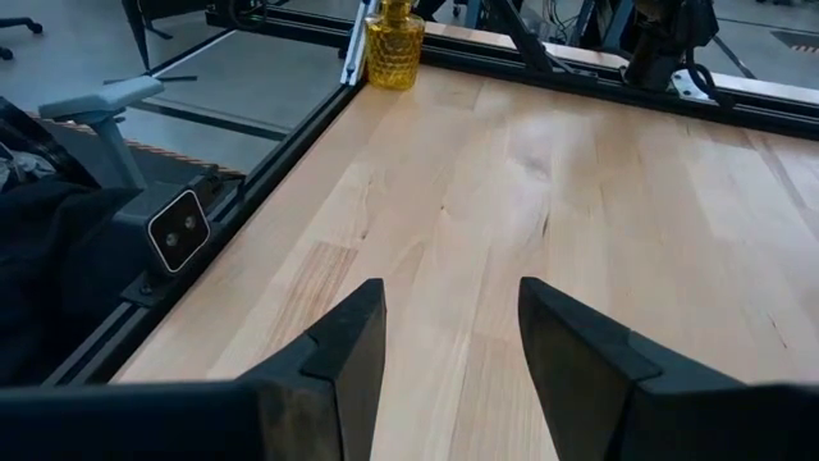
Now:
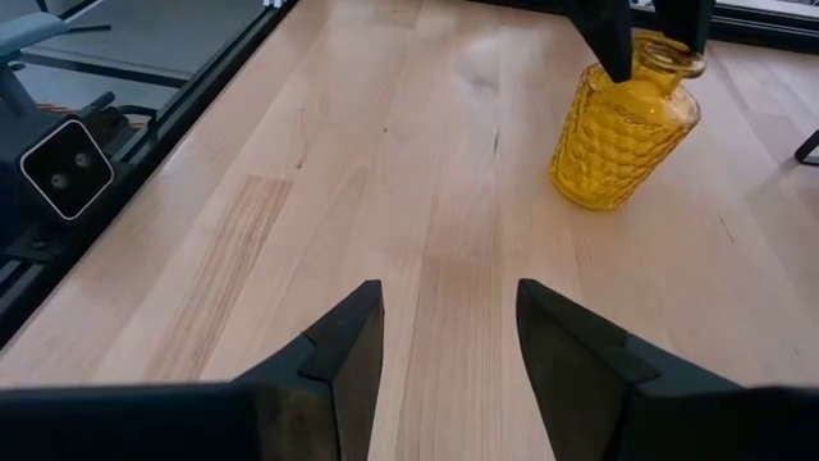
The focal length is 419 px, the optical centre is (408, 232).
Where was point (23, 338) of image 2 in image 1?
[127, 373]
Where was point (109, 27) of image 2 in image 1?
[195, 78]
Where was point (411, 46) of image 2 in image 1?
[469, 127]
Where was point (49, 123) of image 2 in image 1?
[172, 193]
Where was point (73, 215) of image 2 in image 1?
[176, 268]
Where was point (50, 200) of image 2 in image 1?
[162, 255]
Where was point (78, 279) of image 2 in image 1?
[173, 325]
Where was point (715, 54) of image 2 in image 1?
[769, 146]
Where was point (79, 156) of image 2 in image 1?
[188, 219]
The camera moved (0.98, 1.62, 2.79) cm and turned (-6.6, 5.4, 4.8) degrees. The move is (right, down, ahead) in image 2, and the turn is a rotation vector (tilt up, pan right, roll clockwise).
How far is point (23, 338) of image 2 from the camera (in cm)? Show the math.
Match in image 1: (127, 373)
Lens distortion: small
Corrected for the turn = (127, 373) rotated by (6.6, -5.4, -4.8) degrees = (89, 354)
Shift in x = 89 − 23 = 66 px
Pixels from centre = 89 − 408 = -319 px
Depth = (focal length × move right − pixels from centre × move ahead) / shift = (419 × 0.98 − (-319) × 2.79) / 66 = (410.62 − (-890.01)) / 66 = 1300.63 / 66 = 19.7 cm
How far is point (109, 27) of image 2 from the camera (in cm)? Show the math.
Match in image 1: (195, 78)
Lens distortion: small
Corrected for the turn = (195, 78) rotated by (6.6, -5.4, -4.8) degrees = (114, 32)
Shift in x = 114 − 109 = 5 px, too small to triangulate
Depth ≈ 212.7 cm
